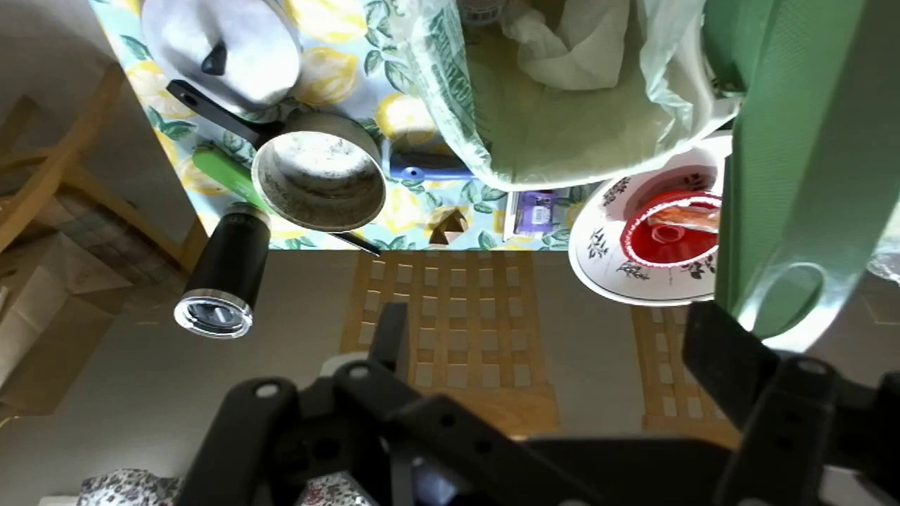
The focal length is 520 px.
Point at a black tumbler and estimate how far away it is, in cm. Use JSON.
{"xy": [228, 266], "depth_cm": 66.4}
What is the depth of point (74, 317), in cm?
121.1
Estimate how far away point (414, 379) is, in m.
0.921
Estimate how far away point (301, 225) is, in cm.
69.1
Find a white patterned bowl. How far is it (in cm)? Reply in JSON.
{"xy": [598, 273], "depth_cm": 77.6}
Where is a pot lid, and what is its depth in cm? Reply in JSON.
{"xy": [233, 49], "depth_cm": 53.4}
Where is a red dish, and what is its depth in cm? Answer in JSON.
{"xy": [661, 246], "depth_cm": 74.2}
